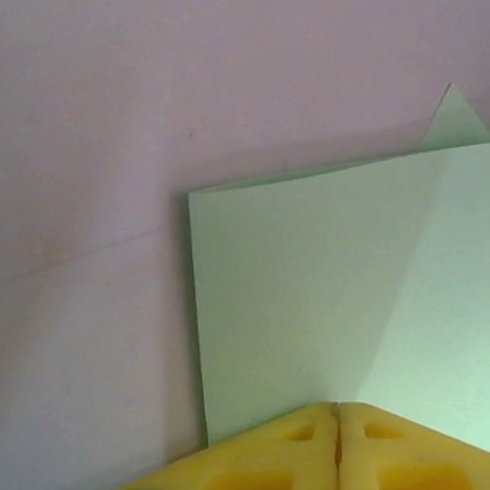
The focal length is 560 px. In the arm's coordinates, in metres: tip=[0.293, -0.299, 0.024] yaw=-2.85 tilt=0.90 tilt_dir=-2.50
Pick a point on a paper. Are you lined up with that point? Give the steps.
Paper: pixel (415, 281)
Going straight down, the gripper lands at: (307, 417)
Offset right in the picture ≈ 0.021 m
Offset up in the picture ≈ 0.022 m
Picture right, in the arm's axes = (cos(yaw), sin(yaw)) = (cos(-2.85), sin(-2.85)) = (-0.958, -0.287)
Picture up, in the arm's axes = (-sin(yaw), cos(yaw)) = (0.287, -0.958)
Move = offset right × picture right + offset up × picture up = 0.021 × (-0.958, -0.287) + 0.022 × (0.287, -0.958) = (-0.014, -0.027) m
Target = tip + move = (0.293, -0.299) + (-0.014, -0.027) = (0.279, -0.326) m
Distance to move = √((-0.014)² + (-0.027)²) = 0.030 m
Lined up (within 0.02 m)? 0.030 ≥ 0.02, so no
